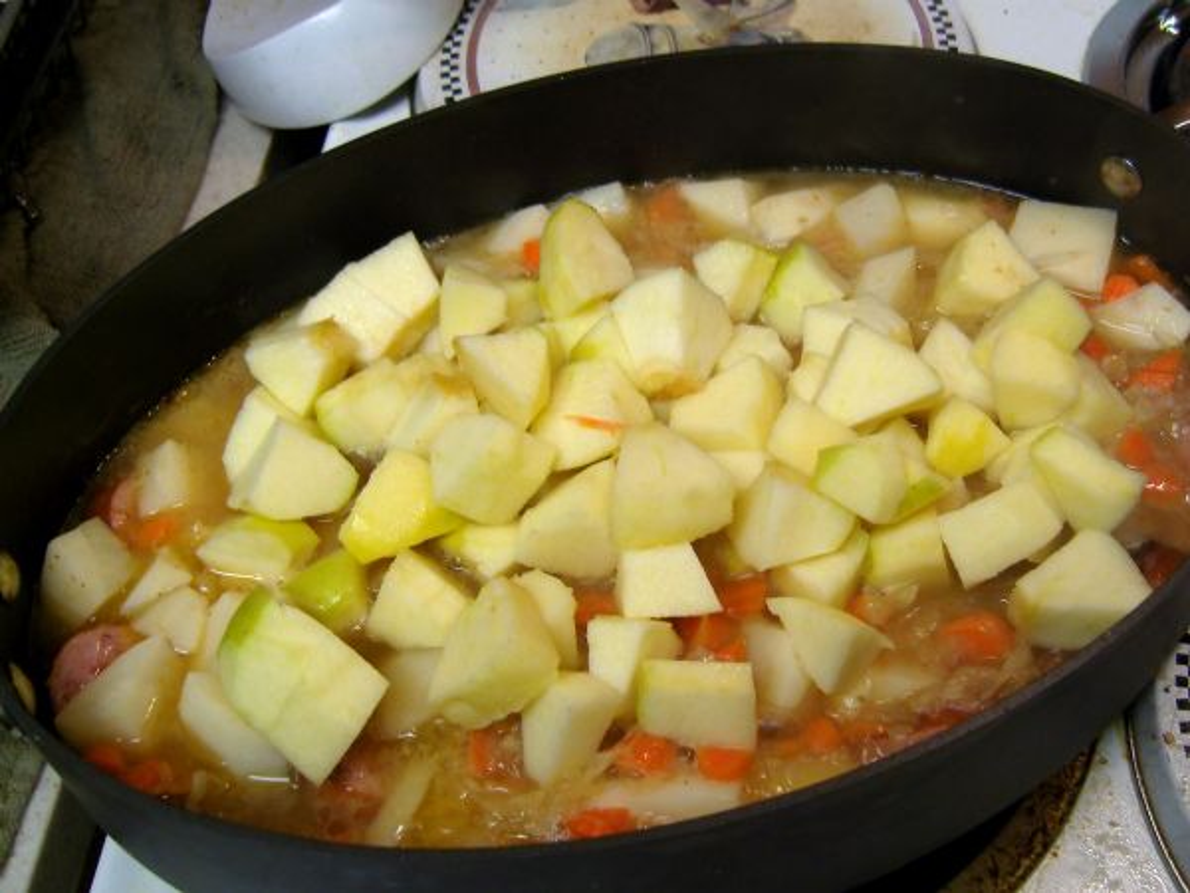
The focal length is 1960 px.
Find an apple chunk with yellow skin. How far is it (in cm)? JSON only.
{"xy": [494, 657], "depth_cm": 42.4}
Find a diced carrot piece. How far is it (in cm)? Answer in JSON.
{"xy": [599, 822], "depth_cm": 42.4}
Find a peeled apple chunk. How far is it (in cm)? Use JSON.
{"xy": [296, 683], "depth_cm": 42.8}
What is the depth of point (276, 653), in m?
0.43
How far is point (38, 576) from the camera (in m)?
0.48
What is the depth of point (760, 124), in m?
0.56
